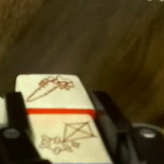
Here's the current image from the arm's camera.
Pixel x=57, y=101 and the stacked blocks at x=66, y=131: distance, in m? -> 0.020 metres
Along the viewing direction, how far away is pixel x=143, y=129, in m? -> 0.138 metres
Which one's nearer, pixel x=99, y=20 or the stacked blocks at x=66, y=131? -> the stacked blocks at x=66, y=131
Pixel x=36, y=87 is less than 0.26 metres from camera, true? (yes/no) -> yes
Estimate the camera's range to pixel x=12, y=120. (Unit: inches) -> 5.4 inches
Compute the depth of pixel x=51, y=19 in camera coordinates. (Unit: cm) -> 21.5 centimetres
